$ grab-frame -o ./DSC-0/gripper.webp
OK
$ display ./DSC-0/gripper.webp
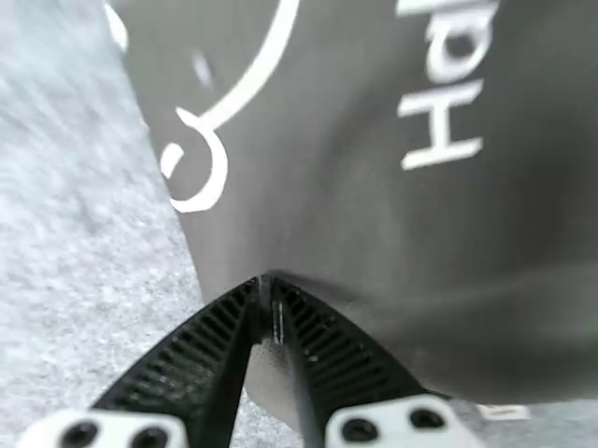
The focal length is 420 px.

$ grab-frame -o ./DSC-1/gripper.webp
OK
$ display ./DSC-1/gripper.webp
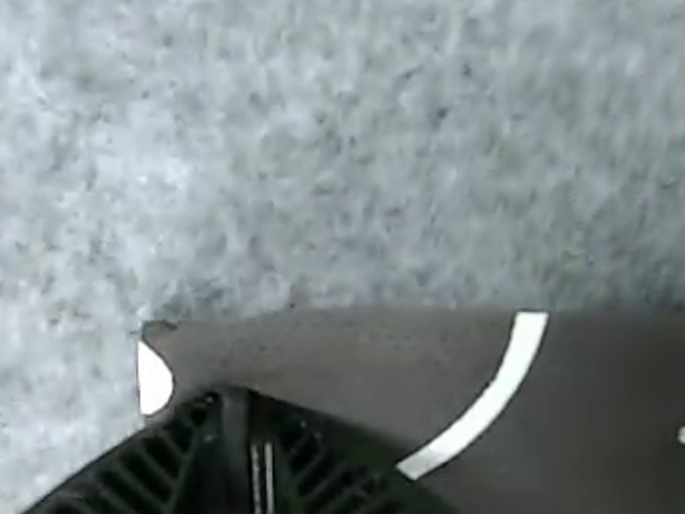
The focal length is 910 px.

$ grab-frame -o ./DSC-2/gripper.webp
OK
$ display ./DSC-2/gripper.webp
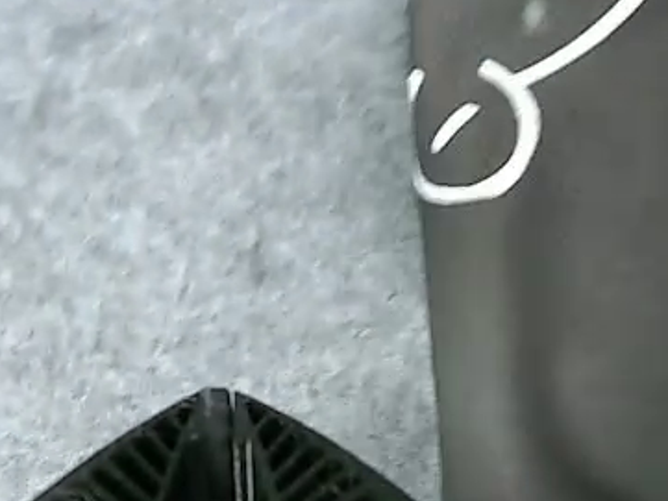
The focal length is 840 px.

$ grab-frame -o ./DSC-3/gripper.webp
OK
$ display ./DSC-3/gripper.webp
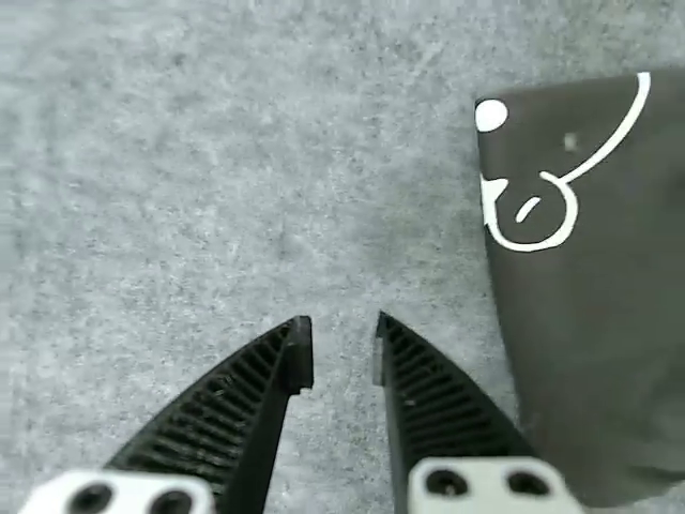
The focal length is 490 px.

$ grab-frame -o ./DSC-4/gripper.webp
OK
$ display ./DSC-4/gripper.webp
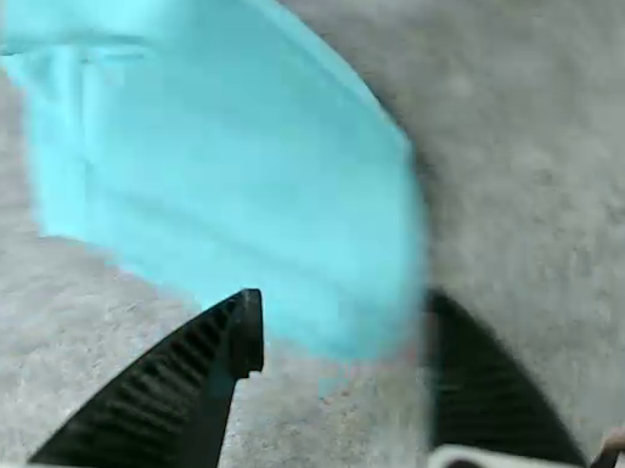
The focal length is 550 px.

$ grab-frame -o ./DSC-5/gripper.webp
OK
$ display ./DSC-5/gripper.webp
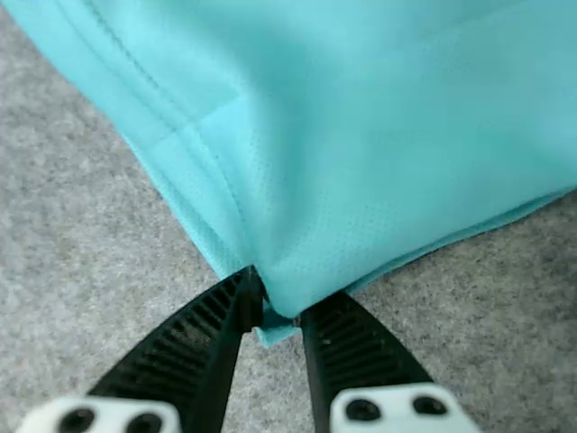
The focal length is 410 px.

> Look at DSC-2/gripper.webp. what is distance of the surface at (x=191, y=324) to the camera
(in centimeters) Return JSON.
{"value_cm": 17.9}
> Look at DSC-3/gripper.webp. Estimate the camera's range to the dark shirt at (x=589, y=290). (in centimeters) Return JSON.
{"value_cm": 17.1}
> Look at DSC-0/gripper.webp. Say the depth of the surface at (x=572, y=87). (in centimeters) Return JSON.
{"value_cm": 10.7}
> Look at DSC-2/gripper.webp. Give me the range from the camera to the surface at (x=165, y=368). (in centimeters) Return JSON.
{"value_cm": 18.1}
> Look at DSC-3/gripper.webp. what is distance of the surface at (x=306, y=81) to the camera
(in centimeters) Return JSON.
{"value_cm": 16.4}
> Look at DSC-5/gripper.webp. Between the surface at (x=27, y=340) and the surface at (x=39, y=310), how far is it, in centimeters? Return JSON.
{"value_cm": 1.3}
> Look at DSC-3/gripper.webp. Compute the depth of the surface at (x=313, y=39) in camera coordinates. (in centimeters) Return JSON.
{"value_cm": 16.2}
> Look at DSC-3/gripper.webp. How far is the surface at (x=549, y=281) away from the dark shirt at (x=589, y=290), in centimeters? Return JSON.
{"value_cm": 1.5}
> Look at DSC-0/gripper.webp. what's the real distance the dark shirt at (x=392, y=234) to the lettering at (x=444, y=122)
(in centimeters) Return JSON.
{"value_cm": 3.5}
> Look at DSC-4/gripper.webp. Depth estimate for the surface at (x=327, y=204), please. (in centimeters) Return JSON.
{"value_cm": 23.7}
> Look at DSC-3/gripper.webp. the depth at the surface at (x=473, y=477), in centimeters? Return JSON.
{"value_cm": 7.4}
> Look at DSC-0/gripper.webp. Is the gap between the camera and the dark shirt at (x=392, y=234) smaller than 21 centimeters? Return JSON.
{"value": true}
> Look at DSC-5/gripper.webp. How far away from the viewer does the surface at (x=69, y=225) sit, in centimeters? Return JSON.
{"value_cm": 13.0}
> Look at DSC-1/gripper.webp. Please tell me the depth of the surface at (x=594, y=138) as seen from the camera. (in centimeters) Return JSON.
{"value_cm": 11.3}
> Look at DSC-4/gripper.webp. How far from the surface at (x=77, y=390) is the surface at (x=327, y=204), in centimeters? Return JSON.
{"value_cm": 14.5}
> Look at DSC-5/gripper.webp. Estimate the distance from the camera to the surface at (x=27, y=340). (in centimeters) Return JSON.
{"value_cm": 14.0}
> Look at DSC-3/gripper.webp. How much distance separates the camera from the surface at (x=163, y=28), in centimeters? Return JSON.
{"value_cm": 15.9}
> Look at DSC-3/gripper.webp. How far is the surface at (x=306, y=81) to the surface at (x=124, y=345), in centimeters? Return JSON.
{"value_cm": 11.2}
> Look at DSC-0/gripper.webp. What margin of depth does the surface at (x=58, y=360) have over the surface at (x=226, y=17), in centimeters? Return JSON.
{"value_cm": 6.3}
